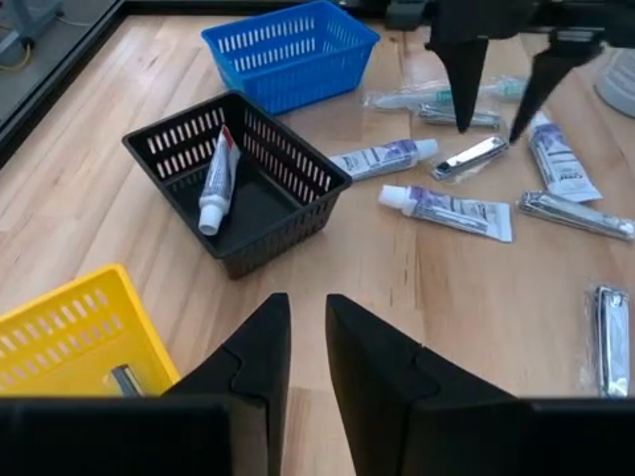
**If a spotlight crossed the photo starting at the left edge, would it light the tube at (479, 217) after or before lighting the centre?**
After

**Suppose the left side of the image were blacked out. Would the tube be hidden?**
No

